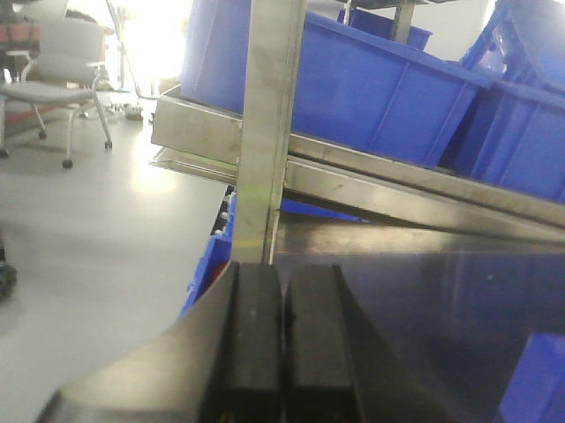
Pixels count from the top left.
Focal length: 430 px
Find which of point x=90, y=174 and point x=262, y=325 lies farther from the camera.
point x=90, y=174

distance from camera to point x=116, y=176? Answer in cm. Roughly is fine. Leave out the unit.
267

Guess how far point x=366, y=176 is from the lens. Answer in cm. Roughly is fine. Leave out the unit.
63

